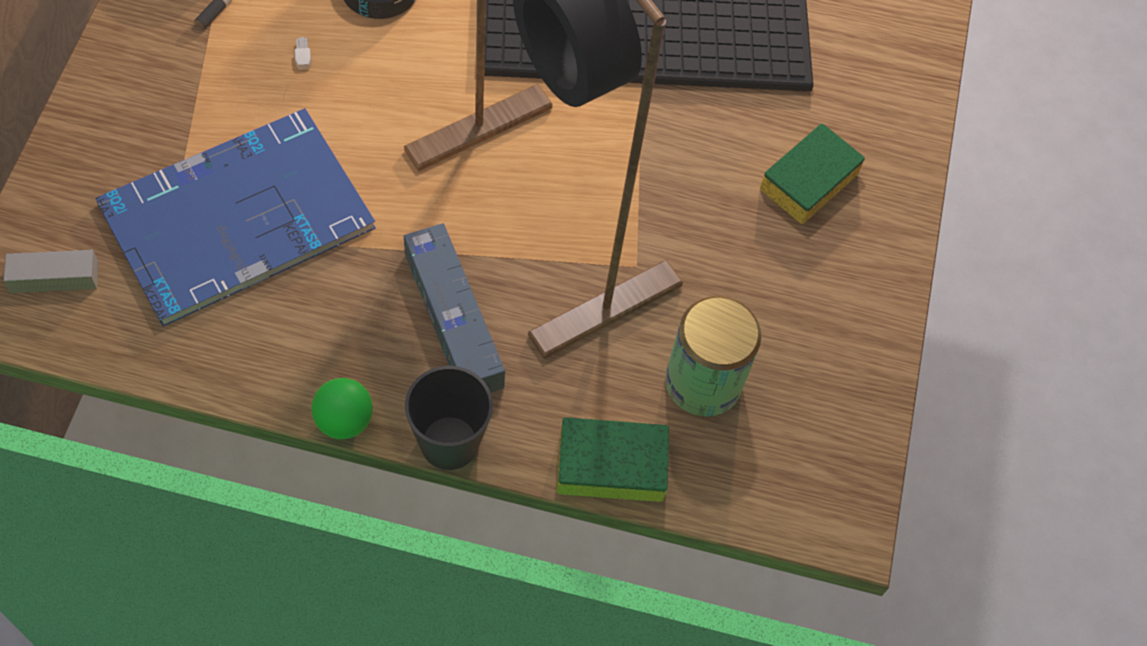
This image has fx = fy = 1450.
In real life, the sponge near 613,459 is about 0.1 meters long.
